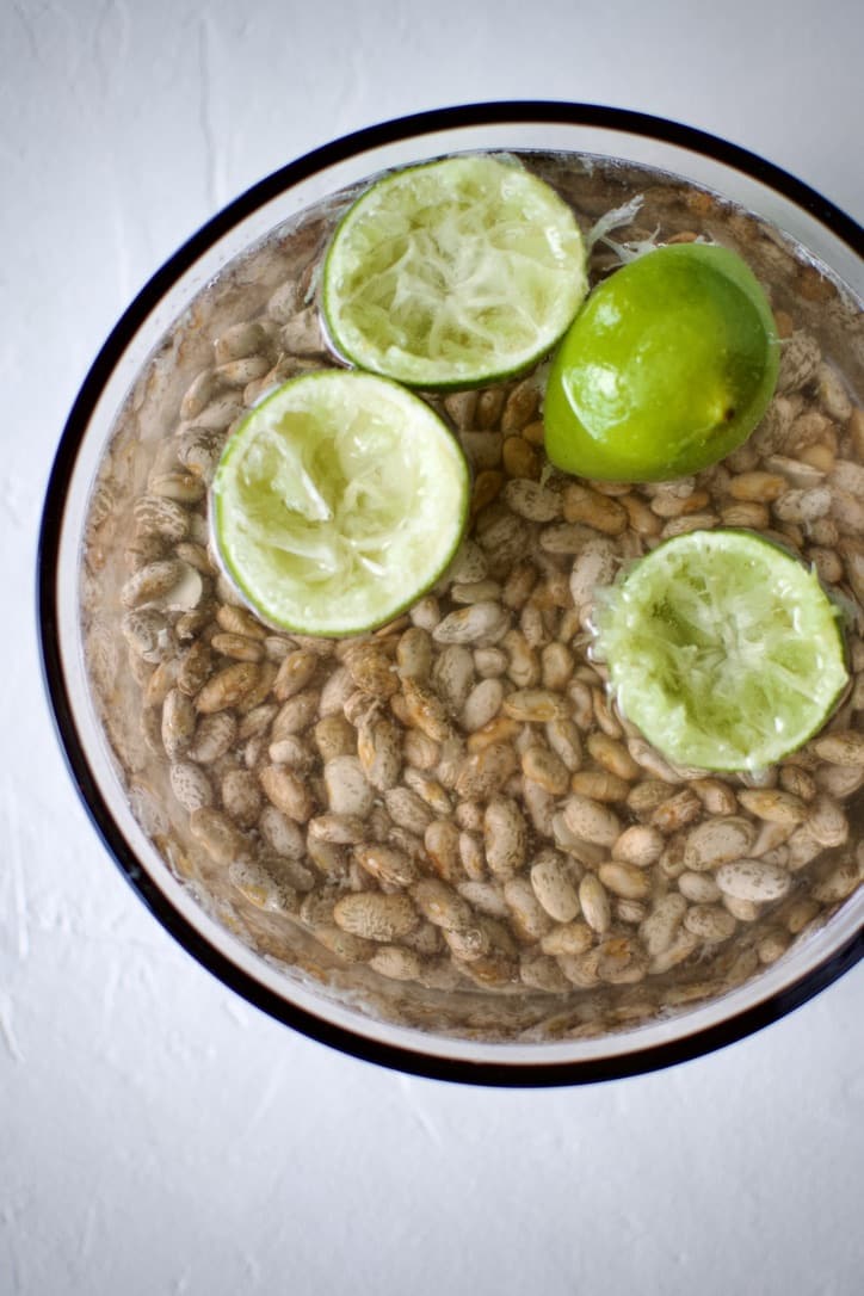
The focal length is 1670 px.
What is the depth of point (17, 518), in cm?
38.2
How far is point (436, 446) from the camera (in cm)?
31.0
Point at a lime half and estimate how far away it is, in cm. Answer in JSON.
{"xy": [452, 272], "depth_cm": 32.7}
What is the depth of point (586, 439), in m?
0.31
